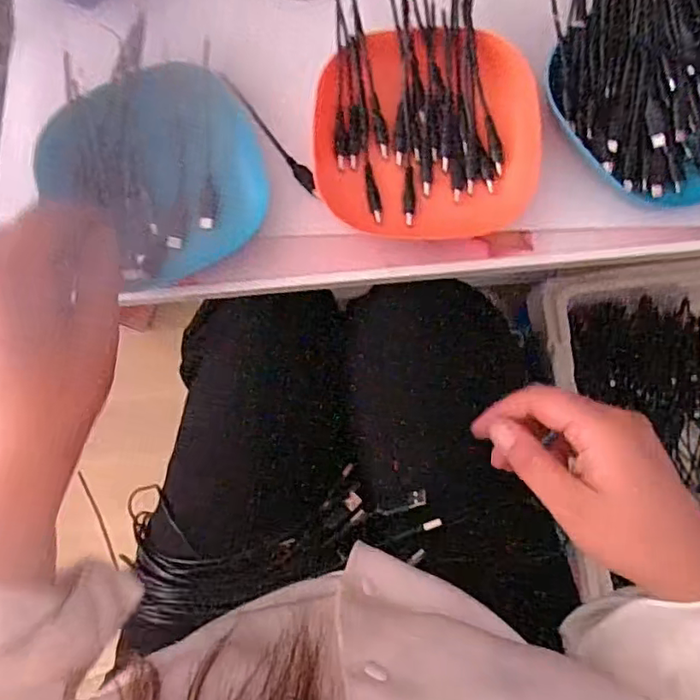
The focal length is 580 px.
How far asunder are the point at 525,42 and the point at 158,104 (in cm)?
23.7

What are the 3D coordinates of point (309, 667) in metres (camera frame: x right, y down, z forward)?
(-0.016, 0.127, 0.234)

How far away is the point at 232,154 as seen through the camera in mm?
388

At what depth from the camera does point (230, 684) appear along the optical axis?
221mm

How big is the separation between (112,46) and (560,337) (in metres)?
0.547

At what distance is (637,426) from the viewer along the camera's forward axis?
29.8 centimetres

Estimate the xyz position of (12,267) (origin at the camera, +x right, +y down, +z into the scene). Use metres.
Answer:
(-0.144, -0.035, 0.250)

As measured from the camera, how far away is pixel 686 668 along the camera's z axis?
0.284 meters

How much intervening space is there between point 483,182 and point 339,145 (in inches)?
3.81

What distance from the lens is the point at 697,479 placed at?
31.73 inches

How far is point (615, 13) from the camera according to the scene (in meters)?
0.360

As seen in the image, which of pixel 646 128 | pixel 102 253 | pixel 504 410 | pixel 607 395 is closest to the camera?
pixel 102 253

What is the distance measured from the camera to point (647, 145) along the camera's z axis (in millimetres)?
366

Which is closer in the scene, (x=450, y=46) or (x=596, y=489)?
(x=596, y=489)

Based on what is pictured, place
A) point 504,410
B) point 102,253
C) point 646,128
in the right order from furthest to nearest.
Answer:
point 646,128 > point 504,410 > point 102,253

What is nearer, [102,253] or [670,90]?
[102,253]

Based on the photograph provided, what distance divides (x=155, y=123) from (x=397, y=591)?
0.325 m

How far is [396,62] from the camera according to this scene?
0.375m

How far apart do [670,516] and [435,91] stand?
284mm

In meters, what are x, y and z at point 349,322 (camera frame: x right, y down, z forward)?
(0.000, -0.022, 0.462)

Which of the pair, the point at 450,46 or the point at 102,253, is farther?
the point at 450,46

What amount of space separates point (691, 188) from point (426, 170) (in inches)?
6.62

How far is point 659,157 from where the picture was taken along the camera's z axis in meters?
0.368
